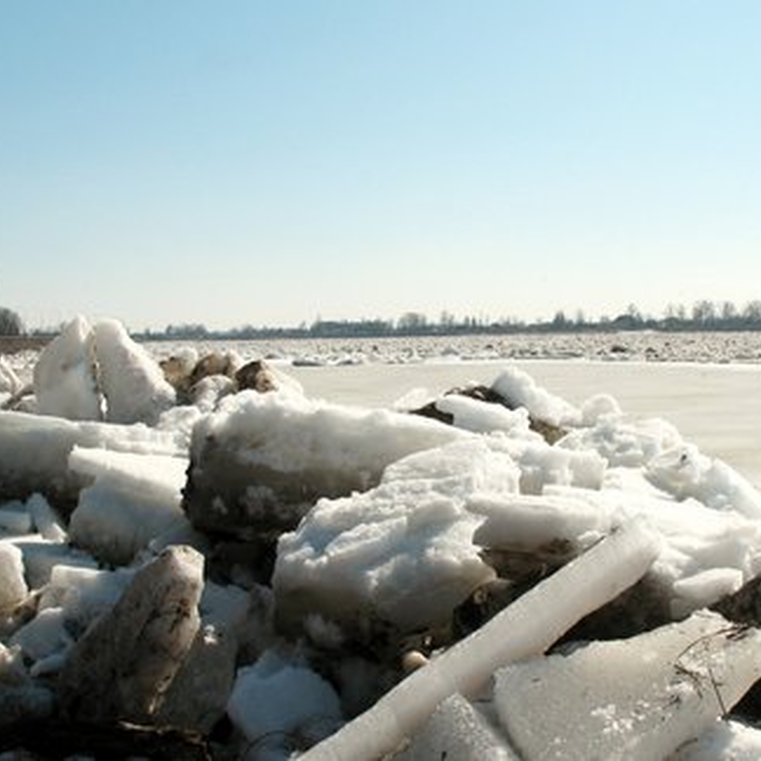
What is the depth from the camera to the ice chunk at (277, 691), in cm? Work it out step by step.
Opposite edges: (226, 709), (342, 709)
Real size across the view ~ 31.2 cm
Size in the image = 342 - 226 = 116 px
Focal length ~ 1100 px
Depth = focal length * real size / size in the image = 1100 * 31.2 / 116 = 295.9 cm
